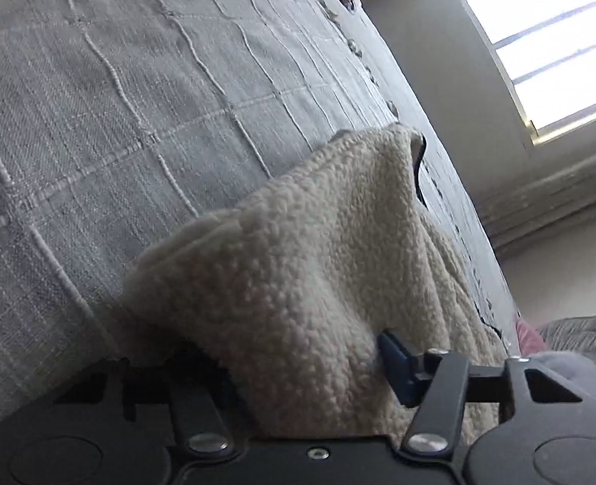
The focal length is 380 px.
Locate a cream fleece garment and estimate the distance from the camera (centimetres). Not visible? Then just say 'NOT_FOUND'.
Answer: (304, 289), 11.2 cm
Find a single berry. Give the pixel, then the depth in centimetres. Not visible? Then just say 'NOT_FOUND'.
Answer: NOT_FOUND
Are the camera and point (258, 359) less than 4.3 cm apart? Write 1 for yes and 0 for no.
Answer: 0
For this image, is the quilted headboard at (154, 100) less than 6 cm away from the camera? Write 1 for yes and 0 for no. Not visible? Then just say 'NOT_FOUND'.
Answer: NOT_FOUND
